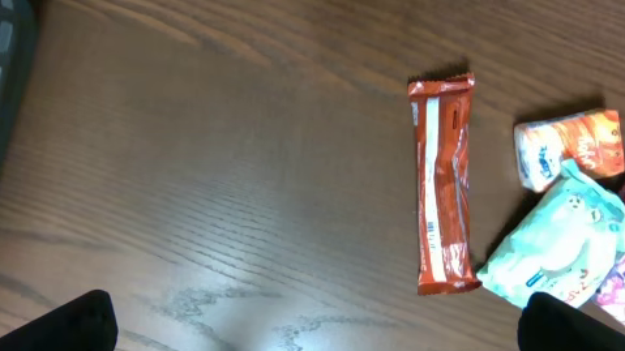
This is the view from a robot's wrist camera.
**Question:** How far in front of the tool tip does the small orange packet at pixel <581, 136> sit along the approach axis, ignoring sideways offset? No need to be exact. Write numbers in words.
**Answer:** Nine inches

**Question:** Which direction, left or right, aligns the end effector with the teal packet at pixel <552, 257>?
**Answer:** Right

**Question:** how far forward along the gripper's axis is the teal packet at pixel <552, 257> relative to the finger tips
No need to be exact. Write numbers in words.
**Answer:** Eight inches

**Question:** Which way is the small orange packet at pixel <581, 136>, left or right of the gripper jaws?
**Answer:** Right

**Question:** What is the remaining forward travel for the fingers to reach the brown-orange snack bar at pixel <441, 98>? No need to be exact. Write numbers in words.
**Answer:** Ten inches

**Question:** For alignment with the brown-orange snack bar at pixel <441, 98>, would you move the gripper left or right?
**Answer:** Right

